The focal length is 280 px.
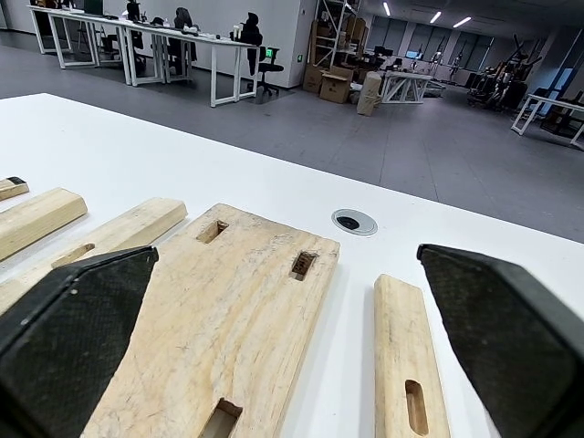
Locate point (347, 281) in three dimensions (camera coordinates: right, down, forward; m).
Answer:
(0.056, 0.045, 0.269)

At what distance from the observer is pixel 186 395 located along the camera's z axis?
142mm

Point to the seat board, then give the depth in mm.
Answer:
[228, 300], 195 mm

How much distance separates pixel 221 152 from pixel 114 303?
0.43 meters

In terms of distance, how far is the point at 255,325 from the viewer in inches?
7.18

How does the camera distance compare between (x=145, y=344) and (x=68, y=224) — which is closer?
(x=145, y=344)

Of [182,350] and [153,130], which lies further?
[153,130]

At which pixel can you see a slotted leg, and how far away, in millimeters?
(405, 366), 180 millimeters

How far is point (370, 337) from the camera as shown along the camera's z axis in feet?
0.72

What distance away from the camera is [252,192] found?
38.5 cm

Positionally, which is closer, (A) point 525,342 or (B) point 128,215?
(A) point 525,342

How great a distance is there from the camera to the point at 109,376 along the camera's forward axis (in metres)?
0.07

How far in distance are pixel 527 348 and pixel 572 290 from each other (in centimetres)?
38.4

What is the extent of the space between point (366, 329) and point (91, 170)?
0.39m

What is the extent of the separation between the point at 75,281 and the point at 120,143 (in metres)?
0.47

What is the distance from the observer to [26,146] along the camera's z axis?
39.2 centimetres

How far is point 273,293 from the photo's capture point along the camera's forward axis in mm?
207

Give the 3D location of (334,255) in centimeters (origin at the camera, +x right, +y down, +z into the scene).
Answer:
(4.1, 1.9, 25.6)

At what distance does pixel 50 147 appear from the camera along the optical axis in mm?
399
